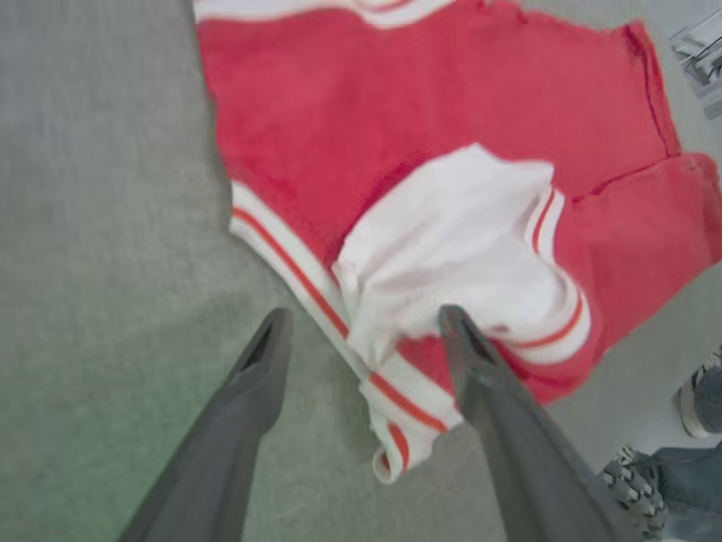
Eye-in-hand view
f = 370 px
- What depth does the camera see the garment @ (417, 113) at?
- Around 7.1 in.
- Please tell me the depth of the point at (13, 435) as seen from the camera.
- Around 4.1 in.
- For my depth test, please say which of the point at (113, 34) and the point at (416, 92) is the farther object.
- The point at (416, 92).
